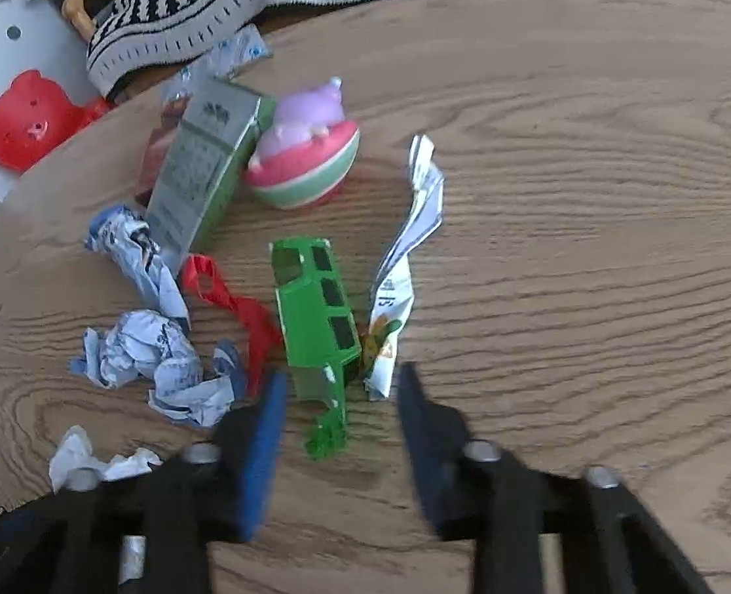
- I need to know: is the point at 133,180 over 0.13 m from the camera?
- yes
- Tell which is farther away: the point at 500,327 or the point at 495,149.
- the point at 495,149
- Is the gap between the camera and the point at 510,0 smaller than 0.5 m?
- yes
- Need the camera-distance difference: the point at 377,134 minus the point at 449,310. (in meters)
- 0.056 m
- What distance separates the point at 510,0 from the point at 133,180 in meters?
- 0.340 m
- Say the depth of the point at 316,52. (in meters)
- 0.277 m
